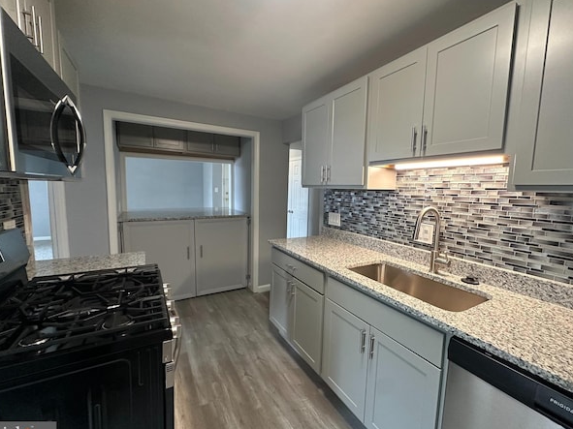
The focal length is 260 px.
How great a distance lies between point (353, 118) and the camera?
6.03ft

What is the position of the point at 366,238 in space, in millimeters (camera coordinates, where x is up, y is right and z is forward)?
(-197, 659, 2138)

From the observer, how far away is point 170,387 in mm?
901

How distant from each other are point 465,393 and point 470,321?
9.9 inches

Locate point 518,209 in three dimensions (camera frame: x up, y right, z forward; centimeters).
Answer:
(2, 113, 126)

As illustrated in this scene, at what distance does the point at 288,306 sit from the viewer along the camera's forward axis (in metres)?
2.13

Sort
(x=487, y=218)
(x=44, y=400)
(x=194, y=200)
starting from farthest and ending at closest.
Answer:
1. (x=194, y=200)
2. (x=487, y=218)
3. (x=44, y=400)

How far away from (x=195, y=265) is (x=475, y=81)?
10.1 feet

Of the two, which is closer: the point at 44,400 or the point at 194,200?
the point at 44,400

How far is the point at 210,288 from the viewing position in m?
3.36

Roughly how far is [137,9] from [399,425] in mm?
2398

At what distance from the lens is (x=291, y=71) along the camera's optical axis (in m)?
1.99

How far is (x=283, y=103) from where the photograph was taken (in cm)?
272

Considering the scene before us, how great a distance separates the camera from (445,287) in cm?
145

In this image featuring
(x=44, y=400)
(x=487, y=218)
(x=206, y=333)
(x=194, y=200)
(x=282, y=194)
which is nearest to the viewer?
(x=44, y=400)

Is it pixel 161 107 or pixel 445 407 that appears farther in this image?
pixel 161 107

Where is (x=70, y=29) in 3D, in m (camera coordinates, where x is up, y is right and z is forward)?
(1.06, -1.23, 1.52)

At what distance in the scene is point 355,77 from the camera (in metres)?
2.09

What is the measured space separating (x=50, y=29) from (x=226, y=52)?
890 millimetres

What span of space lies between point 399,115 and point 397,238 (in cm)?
86

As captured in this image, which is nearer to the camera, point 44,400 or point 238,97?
point 44,400

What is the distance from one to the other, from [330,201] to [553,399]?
6.68ft

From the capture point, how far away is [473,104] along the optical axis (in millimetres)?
1167
